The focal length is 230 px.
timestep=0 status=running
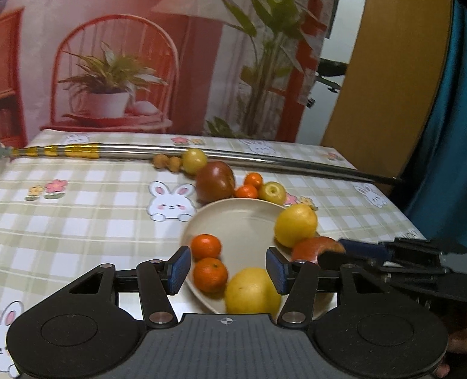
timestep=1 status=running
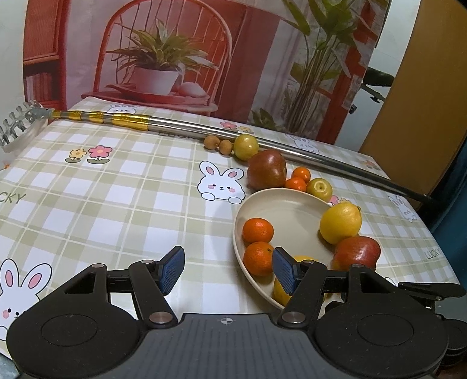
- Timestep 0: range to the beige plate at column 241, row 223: 32.1 centimeters
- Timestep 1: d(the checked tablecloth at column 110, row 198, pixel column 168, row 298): 15.0 centimeters
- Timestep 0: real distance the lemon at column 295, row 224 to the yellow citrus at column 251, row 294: 12.3 centimeters
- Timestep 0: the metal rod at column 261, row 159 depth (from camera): 46.8 centimeters
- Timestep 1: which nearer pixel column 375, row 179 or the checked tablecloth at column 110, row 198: the checked tablecloth at column 110, row 198
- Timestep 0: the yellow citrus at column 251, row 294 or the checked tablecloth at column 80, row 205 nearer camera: the yellow citrus
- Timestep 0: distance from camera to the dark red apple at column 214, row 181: 31.9 centimeters
